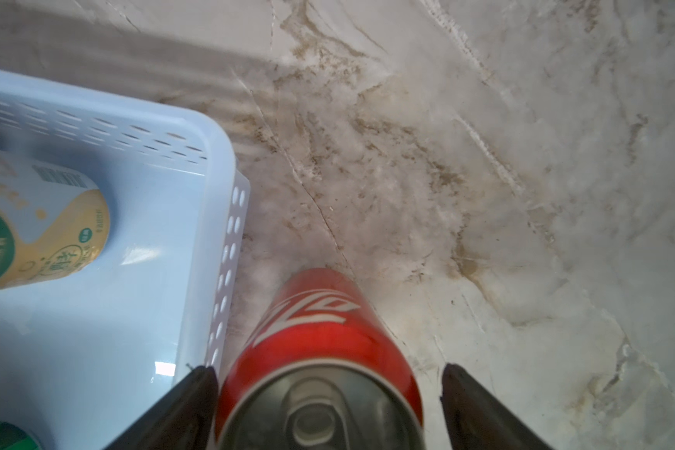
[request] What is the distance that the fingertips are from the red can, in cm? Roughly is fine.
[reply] The straight-line distance between the gripper tips and the red can is 3 cm.
